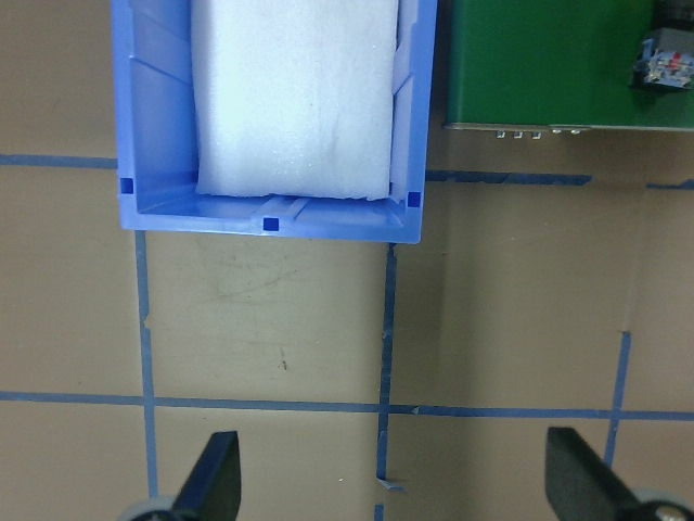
viewer distance to point (107, 67): 45 centimeters
measured depth of point (540, 173): 47 centimeters
point (553, 219) depth from viewpoint: 48 centimeters
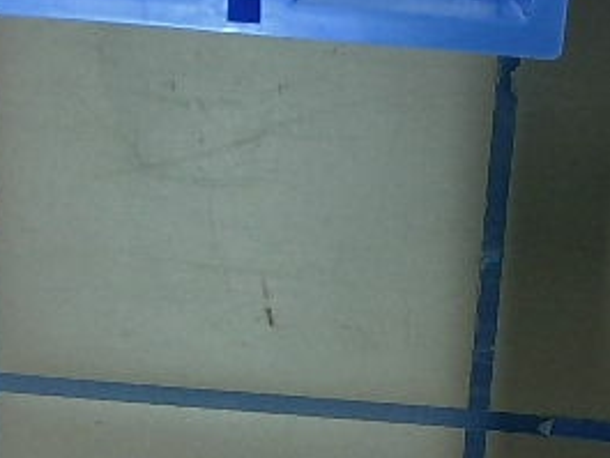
viewer distance to point (599, 95): 47 centimeters
measured depth of point (169, 256): 51 centimeters
point (420, 436) depth from viewpoint: 53 centimeters
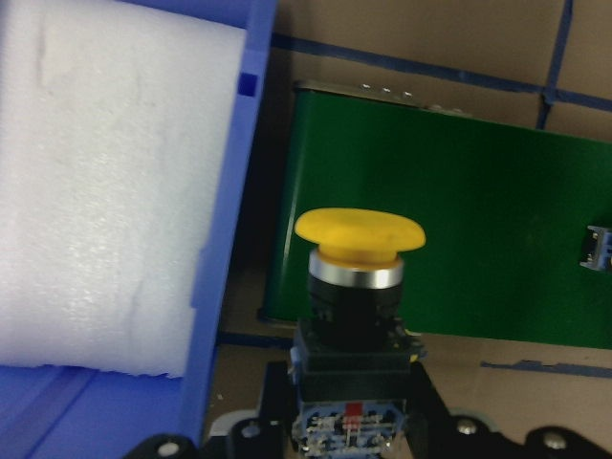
viewer distance to point (186, 244): 31 centimeters
measured depth of point (203, 185): 31 centimeters
point (564, 322) depth from viewpoint: 32 centimeters
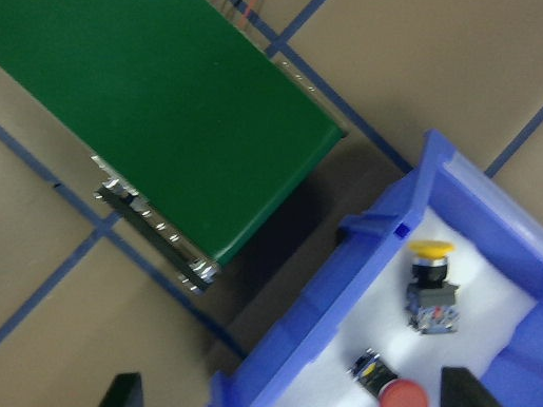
viewer distance to point (344, 216): 47 centimeters
measured depth of point (219, 251): 38 centimeters
point (104, 324) depth from viewpoint: 44 centimeters
